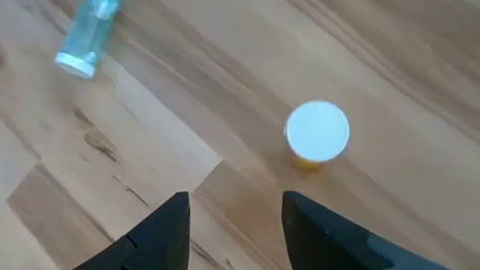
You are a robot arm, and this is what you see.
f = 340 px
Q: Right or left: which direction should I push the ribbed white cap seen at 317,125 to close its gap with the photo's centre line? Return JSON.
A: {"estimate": "left"}
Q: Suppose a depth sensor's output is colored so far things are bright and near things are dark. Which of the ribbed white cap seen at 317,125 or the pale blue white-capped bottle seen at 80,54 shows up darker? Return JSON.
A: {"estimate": "the ribbed white cap"}
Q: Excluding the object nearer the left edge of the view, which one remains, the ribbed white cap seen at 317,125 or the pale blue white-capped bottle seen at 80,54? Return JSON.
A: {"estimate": "the ribbed white cap"}
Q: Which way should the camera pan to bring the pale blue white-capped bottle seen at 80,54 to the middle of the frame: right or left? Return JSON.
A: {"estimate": "left"}
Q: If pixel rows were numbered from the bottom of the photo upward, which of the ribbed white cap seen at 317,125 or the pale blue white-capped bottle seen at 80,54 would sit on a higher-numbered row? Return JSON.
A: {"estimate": "the pale blue white-capped bottle"}
